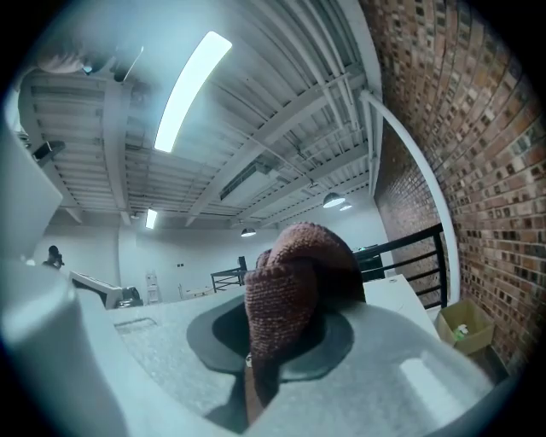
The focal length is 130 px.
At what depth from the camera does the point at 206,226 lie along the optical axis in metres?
4.60

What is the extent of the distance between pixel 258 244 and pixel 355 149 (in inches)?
210.56

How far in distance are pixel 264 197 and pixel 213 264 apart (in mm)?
3045

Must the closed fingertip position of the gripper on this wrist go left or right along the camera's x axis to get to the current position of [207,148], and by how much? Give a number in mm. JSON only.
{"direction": "left", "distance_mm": 1101}

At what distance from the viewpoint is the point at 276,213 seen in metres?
6.03

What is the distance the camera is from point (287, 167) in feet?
7.79

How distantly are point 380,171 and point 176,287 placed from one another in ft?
21.34

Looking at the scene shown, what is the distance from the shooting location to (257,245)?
6.11 m

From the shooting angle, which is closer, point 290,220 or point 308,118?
point 308,118

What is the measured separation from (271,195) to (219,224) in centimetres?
257.8

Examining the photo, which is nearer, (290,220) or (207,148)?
(207,148)

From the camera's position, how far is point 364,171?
3740 millimetres

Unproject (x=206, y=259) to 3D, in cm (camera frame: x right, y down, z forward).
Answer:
(-244.8, 143.6, 423.1)

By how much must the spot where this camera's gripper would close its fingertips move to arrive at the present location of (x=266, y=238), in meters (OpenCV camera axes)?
(-0.426, 0.914, 6.552)

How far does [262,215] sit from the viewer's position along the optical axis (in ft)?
19.05

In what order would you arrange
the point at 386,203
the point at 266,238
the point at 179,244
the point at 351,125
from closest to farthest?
1. the point at 351,125
2. the point at 386,203
3. the point at 179,244
4. the point at 266,238

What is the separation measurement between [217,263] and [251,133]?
14.407 feet

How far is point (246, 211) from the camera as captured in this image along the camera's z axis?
15.319 ft

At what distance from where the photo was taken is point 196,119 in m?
1.30

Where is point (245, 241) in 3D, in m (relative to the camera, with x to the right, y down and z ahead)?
(-1.332, 0.988, 5.676)

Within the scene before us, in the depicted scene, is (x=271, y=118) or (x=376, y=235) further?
(x=376, y=235)

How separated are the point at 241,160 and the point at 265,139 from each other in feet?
1.74

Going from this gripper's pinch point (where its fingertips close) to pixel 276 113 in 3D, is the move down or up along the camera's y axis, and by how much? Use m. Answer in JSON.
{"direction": "up", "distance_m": 1.567}

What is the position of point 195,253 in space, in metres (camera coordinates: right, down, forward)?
(-2.743, 1.176, 3.999)

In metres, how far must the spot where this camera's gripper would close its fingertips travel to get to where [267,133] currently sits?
1.97

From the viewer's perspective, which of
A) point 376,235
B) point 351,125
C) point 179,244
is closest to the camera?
point 351,125

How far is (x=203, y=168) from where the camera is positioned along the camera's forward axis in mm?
2229
